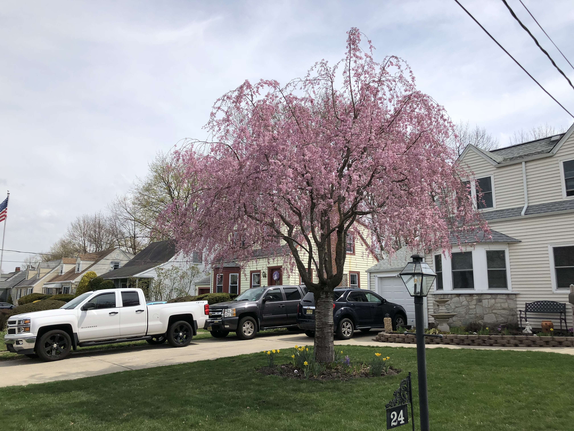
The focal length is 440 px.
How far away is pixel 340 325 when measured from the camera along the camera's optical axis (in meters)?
14.9

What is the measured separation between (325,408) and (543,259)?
11.6m

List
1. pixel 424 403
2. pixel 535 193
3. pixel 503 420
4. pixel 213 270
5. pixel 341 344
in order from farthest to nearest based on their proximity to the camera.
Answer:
pixel 213 270, pixel 535 193, pixel 341 344, pixel 503 420, pixel 424 403

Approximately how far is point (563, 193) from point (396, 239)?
9294 mm

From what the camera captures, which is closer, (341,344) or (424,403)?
(424,403)

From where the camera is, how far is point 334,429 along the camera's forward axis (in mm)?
5383

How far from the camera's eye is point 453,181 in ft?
29.2

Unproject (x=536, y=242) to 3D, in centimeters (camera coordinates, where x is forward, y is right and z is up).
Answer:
(1485, 849, -90)

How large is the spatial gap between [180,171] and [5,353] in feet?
27.5

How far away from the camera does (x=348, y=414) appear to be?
598 cm

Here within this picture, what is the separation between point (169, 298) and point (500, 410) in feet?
89.0

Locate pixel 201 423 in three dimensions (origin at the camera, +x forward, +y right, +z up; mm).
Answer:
(5777, -1132, -2749)

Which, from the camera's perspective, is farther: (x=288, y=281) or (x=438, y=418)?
(x=288, y=281)

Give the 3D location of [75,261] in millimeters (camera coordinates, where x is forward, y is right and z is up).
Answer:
(52250, -25270, -5446)

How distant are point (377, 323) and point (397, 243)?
7500 millimetres

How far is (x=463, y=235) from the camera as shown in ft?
50.1

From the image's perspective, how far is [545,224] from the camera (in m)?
14.7

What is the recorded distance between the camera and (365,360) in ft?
31.7

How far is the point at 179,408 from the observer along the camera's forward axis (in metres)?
6.48

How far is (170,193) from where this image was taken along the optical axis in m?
33.5

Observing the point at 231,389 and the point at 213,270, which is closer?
the point at 231,389

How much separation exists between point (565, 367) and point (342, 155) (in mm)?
5992

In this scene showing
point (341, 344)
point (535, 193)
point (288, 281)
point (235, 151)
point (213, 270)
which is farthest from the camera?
point (288, 281)
